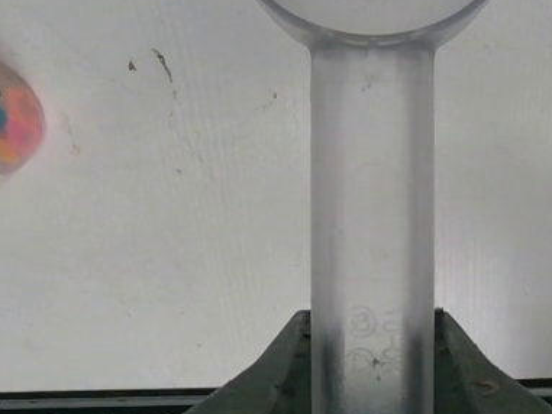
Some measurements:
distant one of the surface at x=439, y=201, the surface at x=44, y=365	the surface at x=44, y=365
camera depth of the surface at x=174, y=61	330 mm
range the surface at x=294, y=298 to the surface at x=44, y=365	190 mm
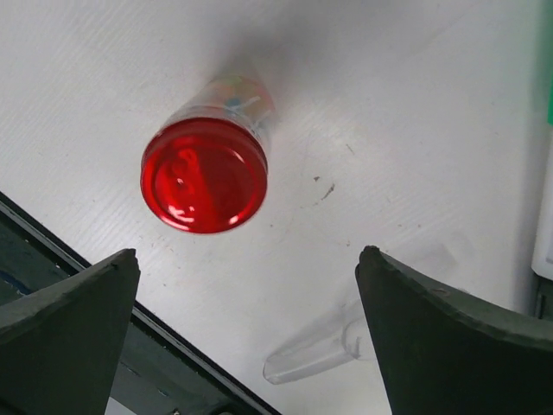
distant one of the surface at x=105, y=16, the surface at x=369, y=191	the surface at x=369, y=191
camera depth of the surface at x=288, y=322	394 mm
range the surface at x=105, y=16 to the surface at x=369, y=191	244 mm
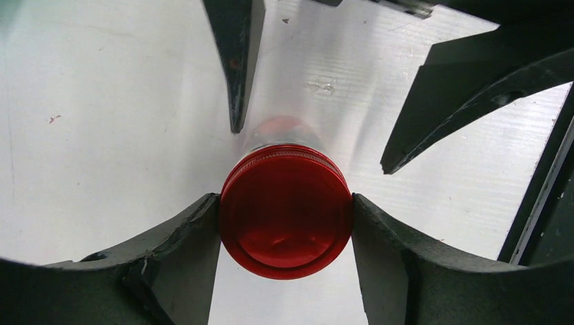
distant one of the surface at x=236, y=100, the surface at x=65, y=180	the surface at x=65, y=180
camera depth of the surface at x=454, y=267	59 mm
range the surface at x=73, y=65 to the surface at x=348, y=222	251 mm
